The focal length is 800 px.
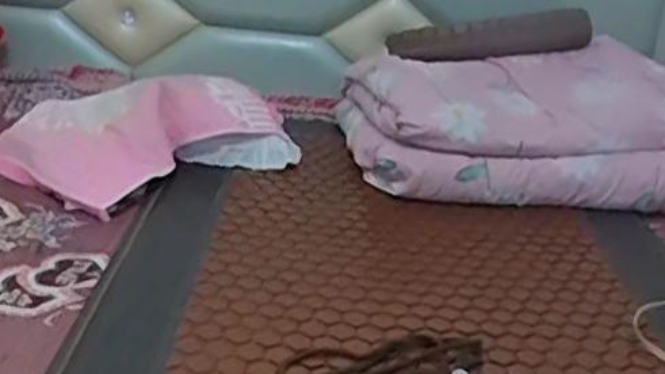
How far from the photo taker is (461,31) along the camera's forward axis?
157.1 centimetres

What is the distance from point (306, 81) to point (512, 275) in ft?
2.74

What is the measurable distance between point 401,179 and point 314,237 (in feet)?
0.67

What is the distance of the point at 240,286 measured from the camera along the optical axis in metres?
0.99

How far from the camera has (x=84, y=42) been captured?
1724 millimetres

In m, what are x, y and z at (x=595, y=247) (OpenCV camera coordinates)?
(0.391, 0.090, 1.182)

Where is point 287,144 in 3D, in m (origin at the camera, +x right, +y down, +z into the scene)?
(-0.076, -0.072, 1.373)

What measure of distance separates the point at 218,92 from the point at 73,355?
662 millimetres

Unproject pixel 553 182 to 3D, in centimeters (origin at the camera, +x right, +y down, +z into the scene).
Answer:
(35.7, -0.8, 129.1)

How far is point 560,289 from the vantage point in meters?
1.05

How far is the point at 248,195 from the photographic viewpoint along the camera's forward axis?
1.24 meters

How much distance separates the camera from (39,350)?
86.9cm

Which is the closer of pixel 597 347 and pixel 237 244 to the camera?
pixel 597 347

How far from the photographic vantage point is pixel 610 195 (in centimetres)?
131.5

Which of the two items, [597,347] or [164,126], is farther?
[164,126]

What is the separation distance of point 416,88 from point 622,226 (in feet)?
1.37

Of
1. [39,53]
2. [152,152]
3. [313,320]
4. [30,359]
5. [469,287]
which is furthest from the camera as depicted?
[39,53]

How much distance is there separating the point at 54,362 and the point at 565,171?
0.83 meters

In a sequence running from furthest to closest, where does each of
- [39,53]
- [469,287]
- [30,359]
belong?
1. [39,53]
2. [469,287]
3. [30,359]

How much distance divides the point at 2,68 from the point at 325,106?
663 millimetres

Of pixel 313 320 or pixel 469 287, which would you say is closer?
pixel 313 320

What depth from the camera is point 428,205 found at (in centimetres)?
125.3

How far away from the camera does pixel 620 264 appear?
1.12 meters
